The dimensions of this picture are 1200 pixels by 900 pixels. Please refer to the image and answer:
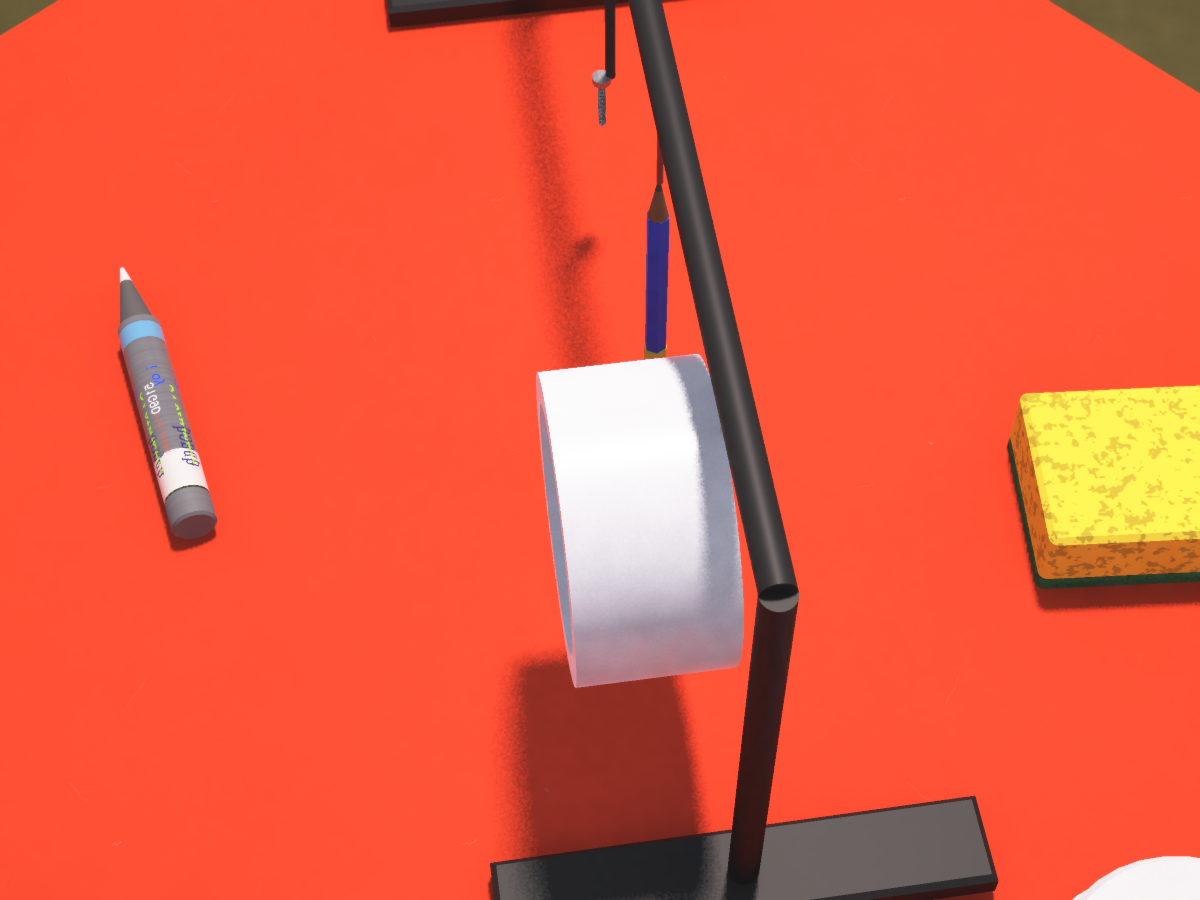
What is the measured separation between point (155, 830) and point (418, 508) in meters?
0.150

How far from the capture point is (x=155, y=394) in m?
0.736

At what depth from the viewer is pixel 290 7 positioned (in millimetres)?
876

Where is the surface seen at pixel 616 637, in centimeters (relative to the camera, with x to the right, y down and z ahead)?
(0.5, 5.3, 55.5)

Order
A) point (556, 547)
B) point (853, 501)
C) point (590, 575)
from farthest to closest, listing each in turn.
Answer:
point (853, 501), point (556, 547), point (590, 575)

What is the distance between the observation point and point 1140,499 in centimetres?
68.6

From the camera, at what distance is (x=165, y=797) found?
662 millimetres

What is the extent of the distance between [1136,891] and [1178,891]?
0.037 ft

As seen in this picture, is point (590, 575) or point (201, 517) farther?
point (201, 517)

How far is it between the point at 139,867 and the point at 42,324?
23.6 cm

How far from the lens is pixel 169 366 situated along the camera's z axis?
0.748 metres

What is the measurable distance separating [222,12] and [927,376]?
355 mm

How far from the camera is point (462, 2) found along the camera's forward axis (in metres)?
0.861

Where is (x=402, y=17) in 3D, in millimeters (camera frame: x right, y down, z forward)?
(-86, -188, 861)

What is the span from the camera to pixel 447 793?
2.170 feet

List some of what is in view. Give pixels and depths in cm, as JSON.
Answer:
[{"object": "pencil", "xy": [656, 276], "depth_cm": 66.1}, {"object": "marker", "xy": [163, 417], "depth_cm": 73.0}]

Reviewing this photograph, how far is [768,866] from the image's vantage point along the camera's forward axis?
63.3 centimetres

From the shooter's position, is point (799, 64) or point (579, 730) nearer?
point (579, 730)
